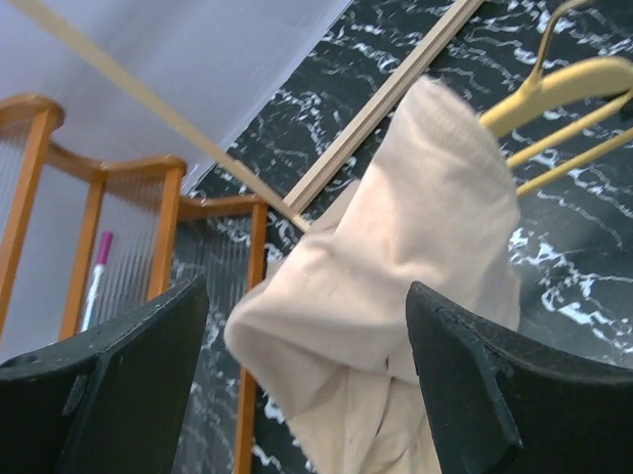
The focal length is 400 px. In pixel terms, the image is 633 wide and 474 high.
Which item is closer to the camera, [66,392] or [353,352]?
[66,392]

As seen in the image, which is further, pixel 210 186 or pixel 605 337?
pixel 210 186

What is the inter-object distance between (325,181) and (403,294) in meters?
0.368

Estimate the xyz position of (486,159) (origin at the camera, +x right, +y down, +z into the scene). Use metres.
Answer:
(0.076, -0.035, 0.180)

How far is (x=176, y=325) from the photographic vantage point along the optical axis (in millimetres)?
115

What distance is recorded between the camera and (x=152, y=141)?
0.588 metres

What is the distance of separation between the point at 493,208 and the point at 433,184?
3.5 cm

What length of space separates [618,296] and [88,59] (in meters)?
0.514

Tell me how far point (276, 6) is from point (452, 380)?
2.056ft

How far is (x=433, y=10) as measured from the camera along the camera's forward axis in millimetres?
591

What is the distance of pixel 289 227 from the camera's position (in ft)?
1.880

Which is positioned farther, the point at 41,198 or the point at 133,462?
the point at 41,198

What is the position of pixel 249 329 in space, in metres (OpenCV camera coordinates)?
(-0.044, 0.061, 0.265)

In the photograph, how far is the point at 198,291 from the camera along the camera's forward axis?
0.137 meters

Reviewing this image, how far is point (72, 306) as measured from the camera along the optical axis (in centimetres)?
46.1

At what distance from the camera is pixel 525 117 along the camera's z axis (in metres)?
0.177

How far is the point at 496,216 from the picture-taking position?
0.199m

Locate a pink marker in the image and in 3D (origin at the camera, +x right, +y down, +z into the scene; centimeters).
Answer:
(99, 267), at (-25.3, 3.6, 46.2)
